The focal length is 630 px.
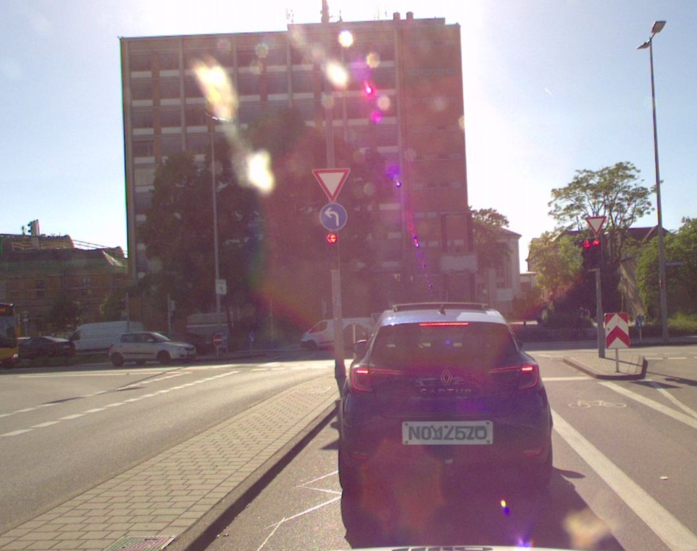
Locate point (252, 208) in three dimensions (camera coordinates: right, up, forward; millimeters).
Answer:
(-7237, 5139, 52174)

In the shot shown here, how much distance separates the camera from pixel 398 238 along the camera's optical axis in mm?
80140

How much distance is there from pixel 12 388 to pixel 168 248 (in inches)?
1413

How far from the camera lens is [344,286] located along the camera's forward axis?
55.4 metres

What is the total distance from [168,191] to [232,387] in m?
41.5

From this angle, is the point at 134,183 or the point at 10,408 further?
the point at 134,183

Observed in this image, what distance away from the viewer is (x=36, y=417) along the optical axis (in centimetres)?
1165

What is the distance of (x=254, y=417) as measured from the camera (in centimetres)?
874

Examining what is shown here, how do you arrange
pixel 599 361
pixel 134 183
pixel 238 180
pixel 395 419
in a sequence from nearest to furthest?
pixel 395 419 < pixel 599 361 < pixel 238 180 < pixel 134 183

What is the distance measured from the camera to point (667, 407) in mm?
8760

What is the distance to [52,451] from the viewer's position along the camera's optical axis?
8.13 meters

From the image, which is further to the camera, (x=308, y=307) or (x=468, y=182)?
(x=468, y=182)

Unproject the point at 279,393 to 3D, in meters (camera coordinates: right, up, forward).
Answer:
(-1.14, -2.06, 11.33)

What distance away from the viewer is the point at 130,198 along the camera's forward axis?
276 feet

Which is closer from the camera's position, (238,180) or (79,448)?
(79,448)

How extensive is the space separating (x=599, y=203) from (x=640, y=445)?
223 feet

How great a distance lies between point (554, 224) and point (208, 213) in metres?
38.7

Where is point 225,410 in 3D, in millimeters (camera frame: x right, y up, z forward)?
(-1906, -2169, 10533)

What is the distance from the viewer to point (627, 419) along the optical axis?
8.03 meters

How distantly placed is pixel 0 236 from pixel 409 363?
2673 centimetres

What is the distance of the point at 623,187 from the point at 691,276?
28.1 metres

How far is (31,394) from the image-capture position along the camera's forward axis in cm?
1696

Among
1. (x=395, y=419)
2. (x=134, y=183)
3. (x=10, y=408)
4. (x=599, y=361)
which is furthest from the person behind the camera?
(x=134, y=183)
